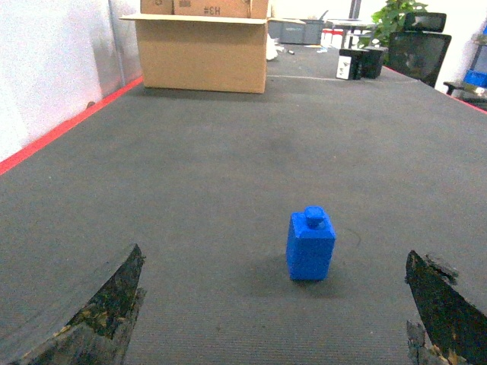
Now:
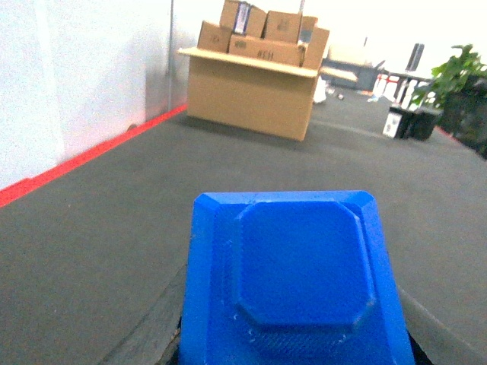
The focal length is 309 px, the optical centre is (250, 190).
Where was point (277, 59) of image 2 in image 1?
[224, 13]
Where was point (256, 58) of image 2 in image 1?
[204, 15]
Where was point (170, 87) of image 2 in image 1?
[120, 61]
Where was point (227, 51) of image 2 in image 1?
[173, 12]
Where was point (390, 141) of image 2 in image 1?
[345, 82]
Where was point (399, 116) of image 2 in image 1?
[349, 58]
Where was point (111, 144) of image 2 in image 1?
[74, 122]
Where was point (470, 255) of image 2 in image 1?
[428, 158]
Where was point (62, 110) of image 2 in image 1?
[15, 89]
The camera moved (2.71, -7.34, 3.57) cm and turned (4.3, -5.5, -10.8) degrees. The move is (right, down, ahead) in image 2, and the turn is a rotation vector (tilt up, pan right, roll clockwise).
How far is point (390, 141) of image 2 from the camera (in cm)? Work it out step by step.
Same point in image 1: (345, 82)
Lens distortion: small
Without the rotation = (345, 82) rotated by (-4.3, 5.5, 10.8) degrees = (393, 126)
Shift in y = 126 - 141 = -15 px
Pixels from centre = 126 - 190 = -64 px
Depth = (focal length * move down - pixels from centre * move ahead) / shift = (309 * (-7.34) - (-64) * 3.57) / (-15) = (-2268.06 - (-228.48)) / (-15) = -2039.58 / (-15) = 136.0 cm
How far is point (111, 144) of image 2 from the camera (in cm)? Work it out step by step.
Same point in image 1: (74, 122)
Lens distortion: small
Without the rotation = (74, 122) rotated by (-4.3, 5.5, 10.8) degrees = (126, 121)
Shift in y = 121 - 144 = -23 px
Pixels from centre = 121 - 190 = -69 px
Depth = (focal length * move down - pixels from centre * move ahead) / shift = (309 * (-7.34) - (-69) * 3.57) / (-23) = (-2268.06 - (-246.33)) / (-23) = -2021.73 / (-23) = 87.9 cm
